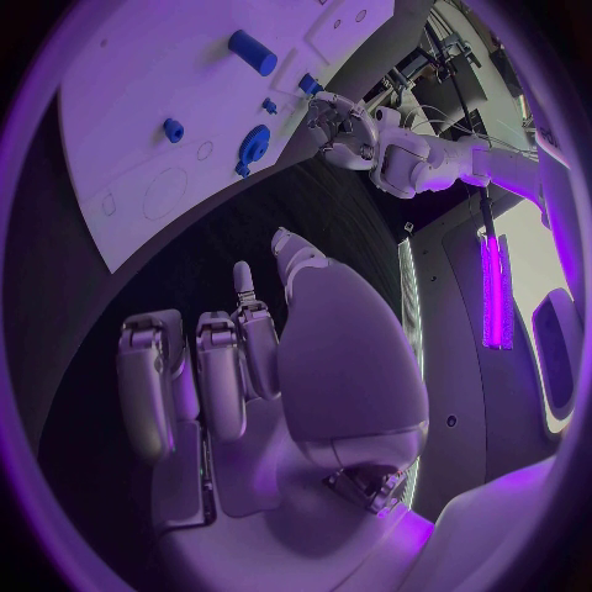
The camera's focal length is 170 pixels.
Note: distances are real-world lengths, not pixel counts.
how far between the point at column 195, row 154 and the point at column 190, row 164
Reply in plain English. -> A straight line from the point at column 195, row 154 to the point at column 190, row 164 would be 0.012 m long.
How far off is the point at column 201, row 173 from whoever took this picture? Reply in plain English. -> Seen from the camera, the point at column 201, row 173 lies at a depth of 0.191 m.
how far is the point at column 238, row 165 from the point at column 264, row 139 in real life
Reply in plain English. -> The actual distance between the point at column 264, row 139 and the point at column 238, row 165 is close to 0.058 m.
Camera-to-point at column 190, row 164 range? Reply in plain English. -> The estimated depth of the point at column 190, row 164 from the camera is 0.161 m.
